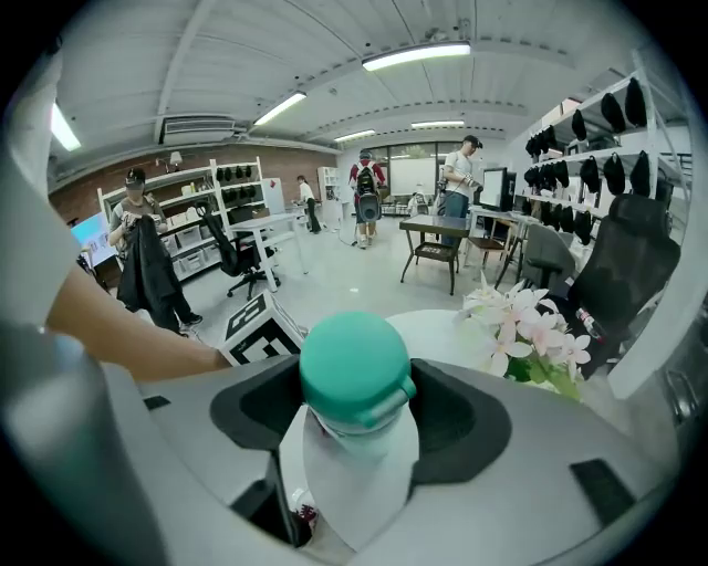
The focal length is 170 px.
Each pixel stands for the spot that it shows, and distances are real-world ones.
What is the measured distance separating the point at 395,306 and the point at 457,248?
0.781m

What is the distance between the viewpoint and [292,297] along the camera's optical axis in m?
1.749

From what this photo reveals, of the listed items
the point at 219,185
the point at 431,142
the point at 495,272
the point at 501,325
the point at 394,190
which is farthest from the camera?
the point at 394,190

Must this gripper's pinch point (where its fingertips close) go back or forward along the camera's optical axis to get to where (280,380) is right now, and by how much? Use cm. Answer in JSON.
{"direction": "back", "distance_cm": 3.8}

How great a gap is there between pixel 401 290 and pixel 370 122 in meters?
4.457

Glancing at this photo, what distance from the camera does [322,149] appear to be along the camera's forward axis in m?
4.852

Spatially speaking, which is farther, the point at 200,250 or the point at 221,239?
the point at 200,250

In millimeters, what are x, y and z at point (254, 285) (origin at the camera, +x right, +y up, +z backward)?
(-1316, -117, -2019)

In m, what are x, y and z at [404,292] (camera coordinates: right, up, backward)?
(0.496, -0.157, -1.658)

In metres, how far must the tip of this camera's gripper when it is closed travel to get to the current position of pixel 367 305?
1.450

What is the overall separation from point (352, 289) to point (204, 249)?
2.997 meters

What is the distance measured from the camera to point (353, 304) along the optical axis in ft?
5.131

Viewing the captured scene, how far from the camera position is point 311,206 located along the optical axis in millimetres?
4169

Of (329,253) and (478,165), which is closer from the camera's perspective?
(329,253)

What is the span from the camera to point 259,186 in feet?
10.519

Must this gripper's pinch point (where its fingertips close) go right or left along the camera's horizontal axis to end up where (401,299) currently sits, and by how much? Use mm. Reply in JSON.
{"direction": "right", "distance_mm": 445}

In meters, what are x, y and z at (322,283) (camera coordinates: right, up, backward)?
(-0.389, -0.079, -1.968)

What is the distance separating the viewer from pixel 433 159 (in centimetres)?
455.8

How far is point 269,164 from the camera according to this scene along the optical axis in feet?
12.296

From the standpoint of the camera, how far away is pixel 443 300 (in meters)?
1.485

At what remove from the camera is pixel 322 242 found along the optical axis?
3505 millimetres

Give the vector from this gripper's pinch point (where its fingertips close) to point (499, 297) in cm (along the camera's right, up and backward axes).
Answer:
(20.4, 2.4, -8.1)

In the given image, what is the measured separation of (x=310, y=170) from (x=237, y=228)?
4.366 meters

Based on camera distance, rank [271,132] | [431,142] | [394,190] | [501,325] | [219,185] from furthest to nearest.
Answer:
[394,190] > [431,142] > [271,132] > [219,185] > [501,325]

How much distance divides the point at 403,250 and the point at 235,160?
14.100ft

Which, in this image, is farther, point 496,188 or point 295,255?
point 295,255

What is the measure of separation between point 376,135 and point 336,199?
2.648 metres
